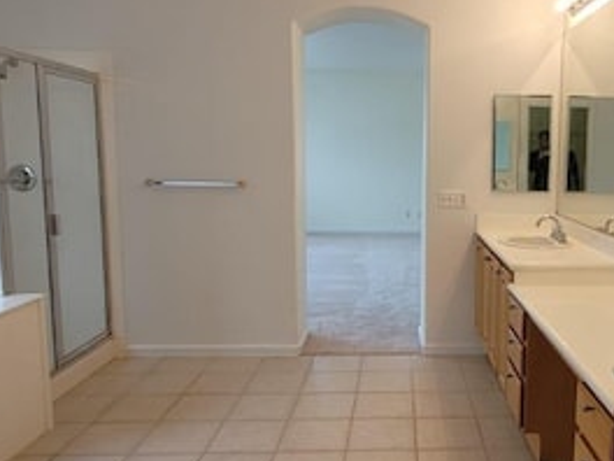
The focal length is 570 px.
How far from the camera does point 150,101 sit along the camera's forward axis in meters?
3.94

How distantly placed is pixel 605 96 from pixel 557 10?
37.6 inches

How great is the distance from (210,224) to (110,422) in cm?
132

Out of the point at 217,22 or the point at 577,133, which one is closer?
the point at 577,133

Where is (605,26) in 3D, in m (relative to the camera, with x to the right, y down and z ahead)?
(1.55, -1.07, 2.65)

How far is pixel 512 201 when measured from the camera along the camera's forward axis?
3.59 metres

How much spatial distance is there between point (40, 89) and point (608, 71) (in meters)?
3.11

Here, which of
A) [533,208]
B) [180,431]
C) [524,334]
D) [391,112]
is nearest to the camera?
[524,334]

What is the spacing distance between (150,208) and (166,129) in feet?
1.72

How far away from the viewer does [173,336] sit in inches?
162

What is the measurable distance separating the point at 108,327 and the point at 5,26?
6.44 ft

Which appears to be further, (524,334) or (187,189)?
(187,189)

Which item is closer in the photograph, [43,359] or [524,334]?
[524,334]

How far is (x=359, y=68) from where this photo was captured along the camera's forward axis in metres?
8.63

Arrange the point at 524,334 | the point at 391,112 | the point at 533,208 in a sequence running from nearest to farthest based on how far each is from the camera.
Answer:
the point at 524,334 → the point at 533,208 → the point at 391,112

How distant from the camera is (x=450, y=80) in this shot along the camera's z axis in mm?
3546

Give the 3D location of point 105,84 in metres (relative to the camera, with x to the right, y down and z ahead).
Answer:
(-1.18, -0.91, 3.95)

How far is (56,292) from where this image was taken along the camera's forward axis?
3742mm

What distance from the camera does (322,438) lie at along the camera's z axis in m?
2.78

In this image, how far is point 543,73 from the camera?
3.42 meters

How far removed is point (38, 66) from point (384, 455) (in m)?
2.79

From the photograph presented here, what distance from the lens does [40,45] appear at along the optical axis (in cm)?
400

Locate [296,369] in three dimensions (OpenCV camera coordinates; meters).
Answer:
(-0.02, 0.88, 3.72)
